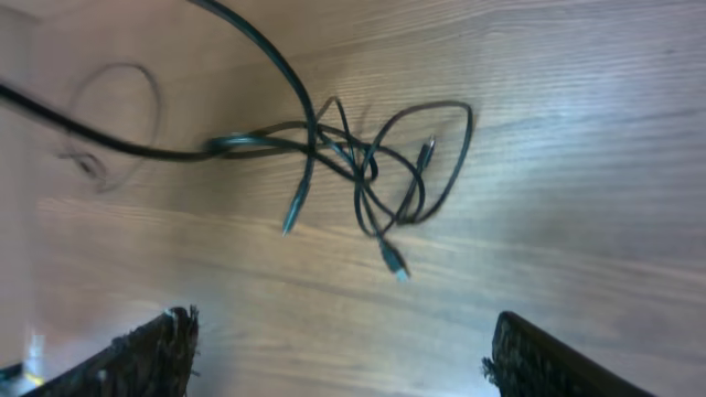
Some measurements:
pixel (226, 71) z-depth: 501 mm
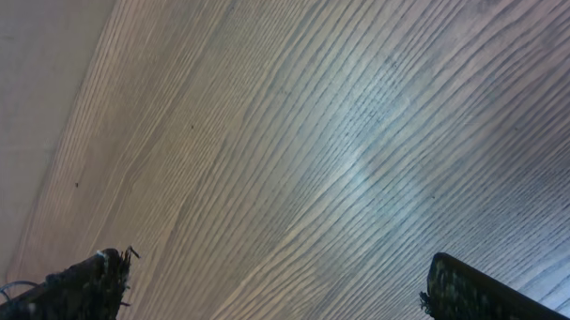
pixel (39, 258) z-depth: 549 mm
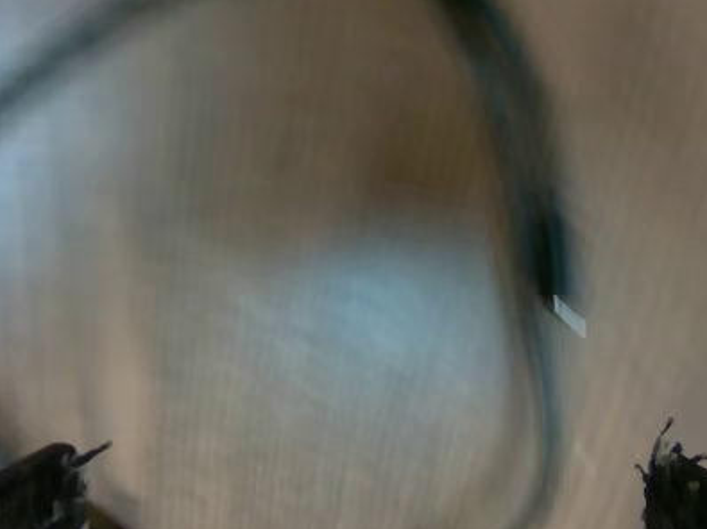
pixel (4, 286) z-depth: 150 mm
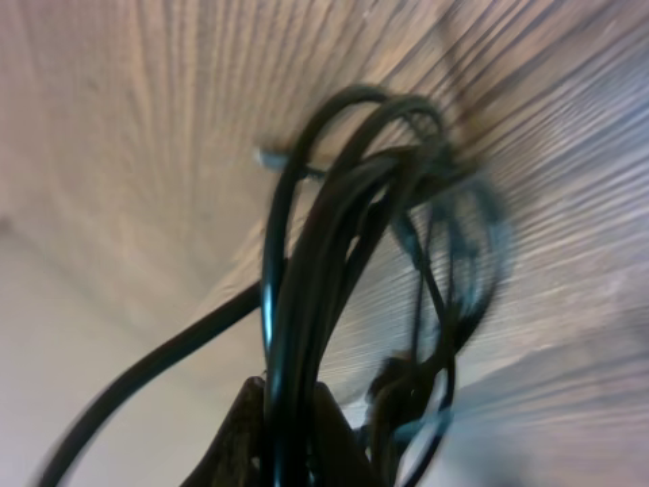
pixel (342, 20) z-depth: 168 mm
